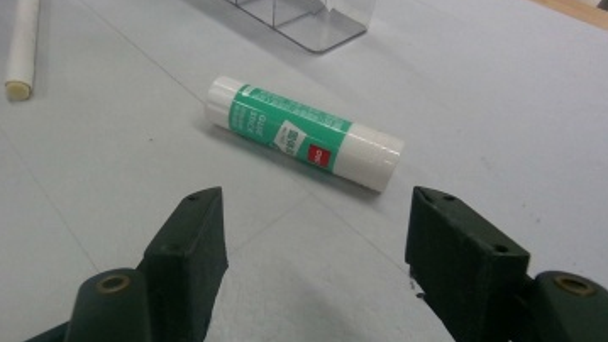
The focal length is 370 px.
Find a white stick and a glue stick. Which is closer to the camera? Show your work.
White stick: pixel (21, 60), depth ≈ 20.7 cm
Glue stick: pixel (327, 141), depth ≈ 16.5 cm
Depths: 16.5 < 20.7
Closer to the camera: glue stick
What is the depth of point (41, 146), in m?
0.182
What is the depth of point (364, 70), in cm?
23.9
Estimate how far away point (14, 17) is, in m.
0.251
